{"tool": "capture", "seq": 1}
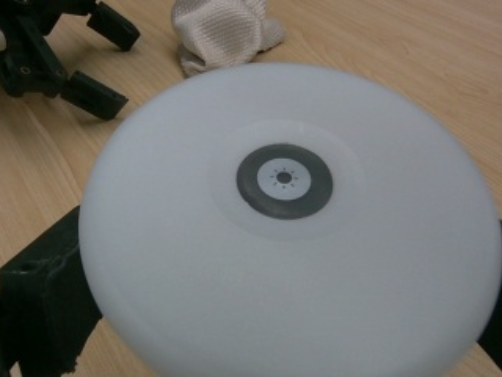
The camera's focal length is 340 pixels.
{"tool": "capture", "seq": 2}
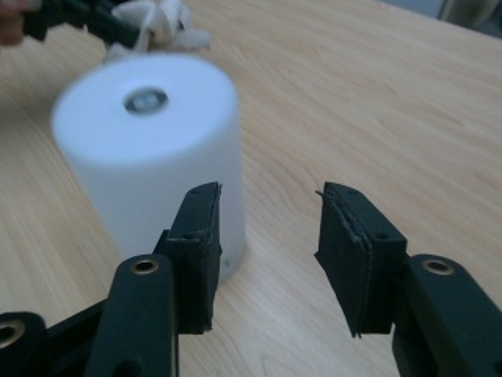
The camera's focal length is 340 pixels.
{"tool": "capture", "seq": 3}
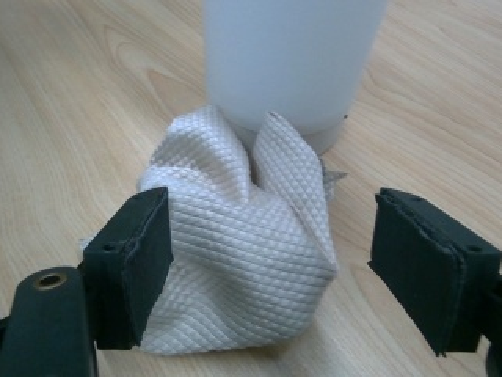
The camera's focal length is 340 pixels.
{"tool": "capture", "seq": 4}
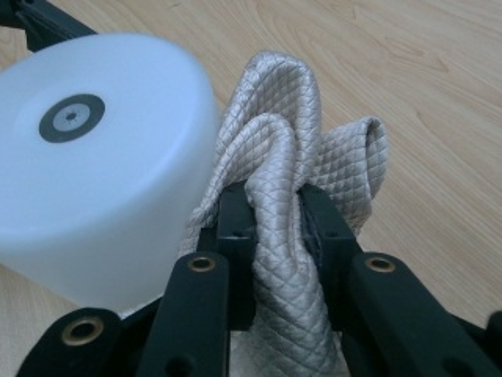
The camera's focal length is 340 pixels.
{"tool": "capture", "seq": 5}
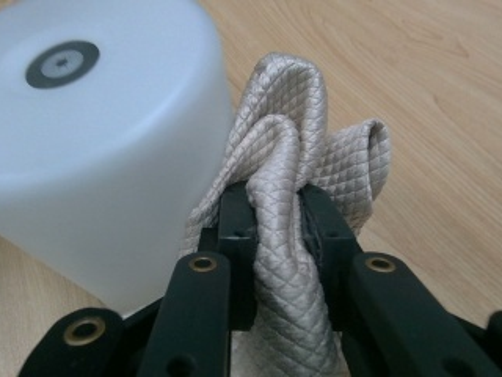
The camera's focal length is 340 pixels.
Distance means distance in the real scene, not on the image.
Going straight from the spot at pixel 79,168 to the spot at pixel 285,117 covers 6 centimeters.
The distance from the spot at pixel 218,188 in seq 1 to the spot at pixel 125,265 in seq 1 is 2 centimeters.
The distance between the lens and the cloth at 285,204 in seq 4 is 9 centimeters.
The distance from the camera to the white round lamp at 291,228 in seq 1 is 7 centimeters.
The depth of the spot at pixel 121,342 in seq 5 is 6 centimeters.
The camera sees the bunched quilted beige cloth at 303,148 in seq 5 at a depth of 10 centimeters.
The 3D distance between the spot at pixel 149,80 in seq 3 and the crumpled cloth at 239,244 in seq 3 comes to 15 centimeters.
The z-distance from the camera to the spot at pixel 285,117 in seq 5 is 10 centimeters.
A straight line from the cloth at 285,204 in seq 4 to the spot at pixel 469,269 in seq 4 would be 14 centimeters long.
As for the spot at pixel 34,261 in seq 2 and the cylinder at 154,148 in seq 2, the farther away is the spot at pixel 34,261 in seq 2.
